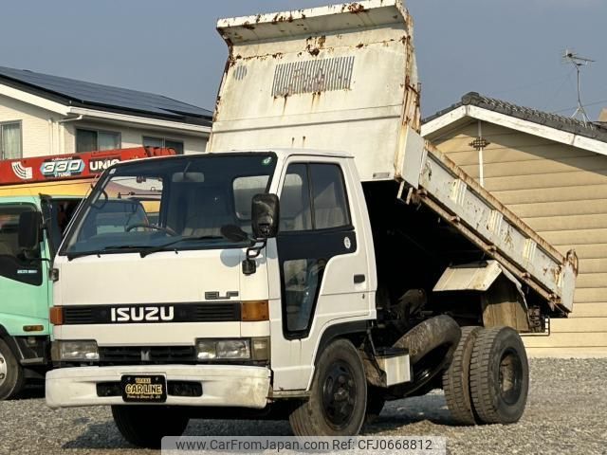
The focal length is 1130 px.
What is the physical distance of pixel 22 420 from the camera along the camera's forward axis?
11336mm

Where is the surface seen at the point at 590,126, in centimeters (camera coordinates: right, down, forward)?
(566, -199, 2227)

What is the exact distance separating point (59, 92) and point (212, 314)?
55.8 ft

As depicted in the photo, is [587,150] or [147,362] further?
[587,150]

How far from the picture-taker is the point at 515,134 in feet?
65.0

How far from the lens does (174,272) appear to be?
25.6 ft

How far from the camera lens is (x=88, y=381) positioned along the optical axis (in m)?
8.09

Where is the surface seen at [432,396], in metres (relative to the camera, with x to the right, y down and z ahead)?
(1.58, 2.07, 13.80)

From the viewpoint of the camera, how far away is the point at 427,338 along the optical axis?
976 cm

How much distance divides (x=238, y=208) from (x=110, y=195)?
45.2 inches

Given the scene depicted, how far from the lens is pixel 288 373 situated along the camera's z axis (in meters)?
7.77

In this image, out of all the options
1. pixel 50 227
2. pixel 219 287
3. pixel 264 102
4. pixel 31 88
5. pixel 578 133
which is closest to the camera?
pixel 219 287

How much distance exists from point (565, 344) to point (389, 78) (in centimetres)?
1091

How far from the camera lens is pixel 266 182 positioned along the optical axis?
8.11 meters

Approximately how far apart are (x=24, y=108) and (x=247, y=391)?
60.6 ft

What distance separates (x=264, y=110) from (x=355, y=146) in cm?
102

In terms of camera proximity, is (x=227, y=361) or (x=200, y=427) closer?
(x=227, y=361)

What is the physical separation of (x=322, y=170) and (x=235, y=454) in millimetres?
2245

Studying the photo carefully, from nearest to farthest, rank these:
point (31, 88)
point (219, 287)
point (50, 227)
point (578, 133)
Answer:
point (219, 287), point (50, 227), point (578, 133), point (31, 88)

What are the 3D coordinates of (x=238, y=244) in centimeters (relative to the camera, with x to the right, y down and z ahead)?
(-45, 11, 775)

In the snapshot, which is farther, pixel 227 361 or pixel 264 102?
pixel 264 102

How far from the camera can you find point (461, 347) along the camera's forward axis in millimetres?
10297

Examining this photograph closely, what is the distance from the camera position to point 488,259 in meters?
10.5
